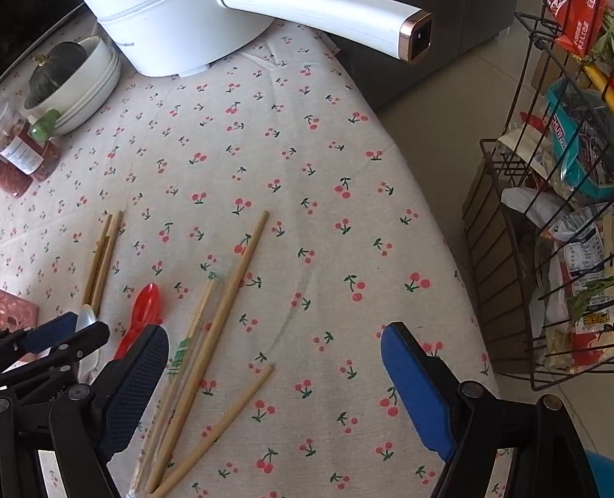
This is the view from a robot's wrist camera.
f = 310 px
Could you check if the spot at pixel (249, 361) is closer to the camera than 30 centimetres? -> yes
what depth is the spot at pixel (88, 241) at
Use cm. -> 25.9 centimetres
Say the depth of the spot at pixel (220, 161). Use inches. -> 10.4 inches
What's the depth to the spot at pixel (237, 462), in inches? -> 6.7 inches
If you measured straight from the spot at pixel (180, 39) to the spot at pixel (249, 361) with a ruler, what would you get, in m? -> 0.328 metres
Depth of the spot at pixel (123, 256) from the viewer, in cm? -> 24.6 centimetres
